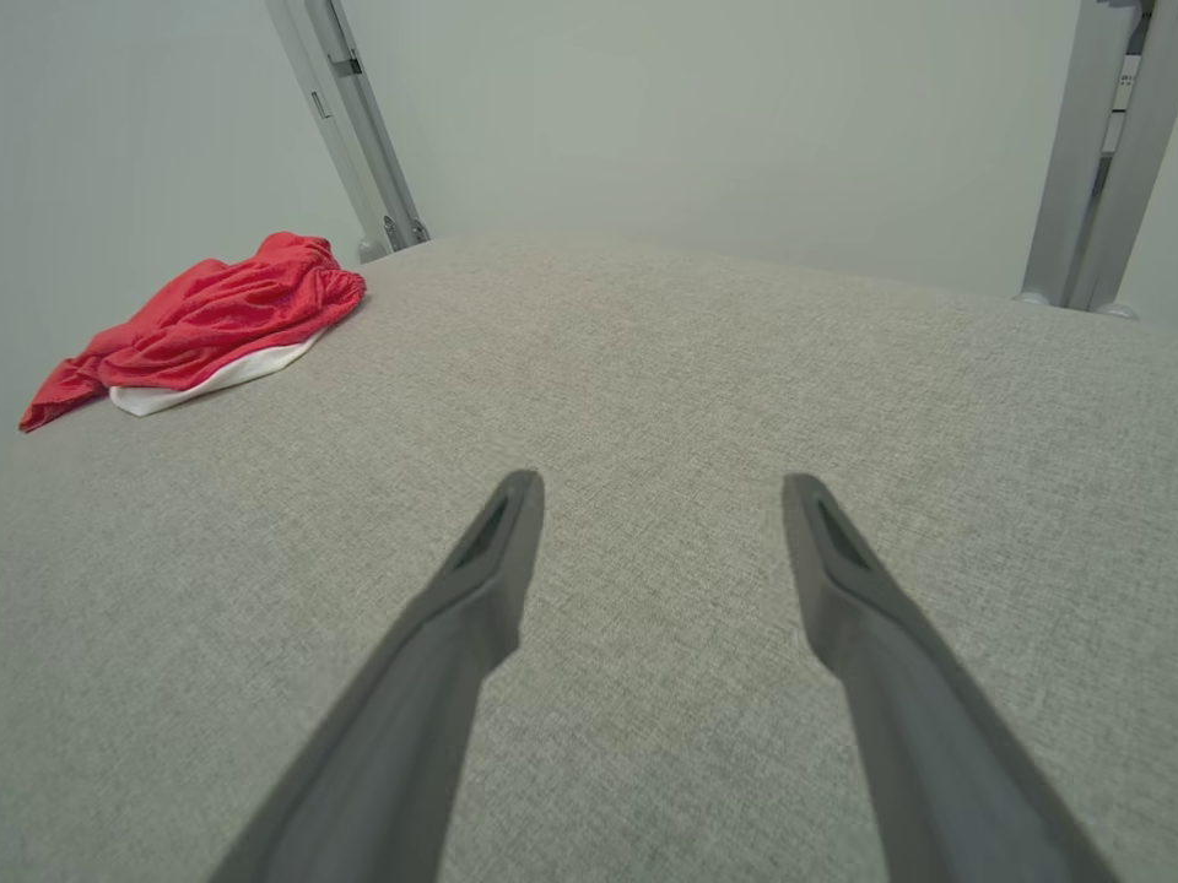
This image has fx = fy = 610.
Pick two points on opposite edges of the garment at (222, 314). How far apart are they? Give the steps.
Actual span: about 23.2 cm
Opposite edges: (39, 391), (338, 266)
Span in pixels = sqrt((338 - 39)^2 + (391 - 266)^2) = 324 px
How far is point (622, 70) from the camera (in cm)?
67.0
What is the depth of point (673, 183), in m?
0.71
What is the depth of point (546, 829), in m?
0.14
